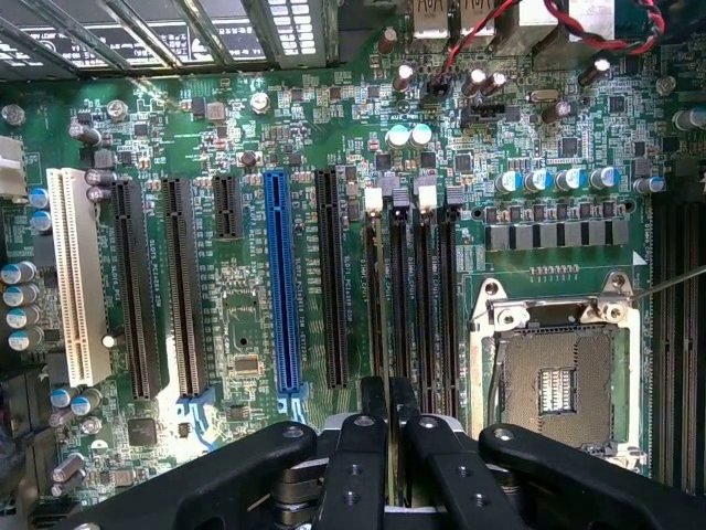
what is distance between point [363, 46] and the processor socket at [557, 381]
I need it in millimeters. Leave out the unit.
166
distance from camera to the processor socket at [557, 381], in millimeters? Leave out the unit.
191
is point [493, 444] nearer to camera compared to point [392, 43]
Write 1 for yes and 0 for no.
1
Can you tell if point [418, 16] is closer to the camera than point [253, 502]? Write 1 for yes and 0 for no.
0
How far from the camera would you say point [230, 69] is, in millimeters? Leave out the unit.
178
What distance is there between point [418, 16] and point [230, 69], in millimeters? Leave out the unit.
78
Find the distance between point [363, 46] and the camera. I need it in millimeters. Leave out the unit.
178
